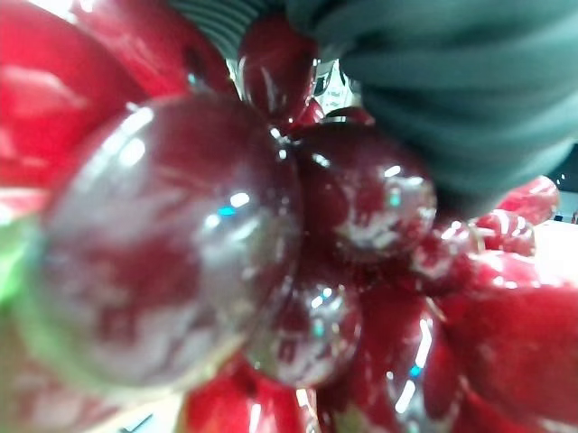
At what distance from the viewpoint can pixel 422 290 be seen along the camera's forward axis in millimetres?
66

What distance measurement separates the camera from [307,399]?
0.063 metres

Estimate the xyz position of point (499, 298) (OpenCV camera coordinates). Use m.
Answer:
(0.044, 0.014, 0.061)

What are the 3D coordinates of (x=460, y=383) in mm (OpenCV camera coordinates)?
(35, 32, 60)

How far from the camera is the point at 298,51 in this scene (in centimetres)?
6.9

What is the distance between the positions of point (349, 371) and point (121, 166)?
0.058m

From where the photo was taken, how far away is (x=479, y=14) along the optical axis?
41 millimetres

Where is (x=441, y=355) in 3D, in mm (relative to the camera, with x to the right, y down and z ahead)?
(32, 27, 61)

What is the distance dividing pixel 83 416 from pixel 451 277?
7.6 centimetres

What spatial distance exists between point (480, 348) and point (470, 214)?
31mm

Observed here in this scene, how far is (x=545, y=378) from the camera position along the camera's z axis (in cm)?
5.3

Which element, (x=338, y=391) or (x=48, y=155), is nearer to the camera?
(x=48, y=155)

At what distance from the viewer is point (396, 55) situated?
0.050m

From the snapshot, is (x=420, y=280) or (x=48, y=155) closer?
(x=48, y=155)

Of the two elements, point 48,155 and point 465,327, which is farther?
point 465,327

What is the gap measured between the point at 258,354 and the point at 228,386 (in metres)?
0.010

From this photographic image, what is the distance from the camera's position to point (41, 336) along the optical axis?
42mm

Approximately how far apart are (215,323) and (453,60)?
0.059 meters

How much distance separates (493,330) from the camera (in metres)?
0.058

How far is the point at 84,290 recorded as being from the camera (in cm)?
4.2
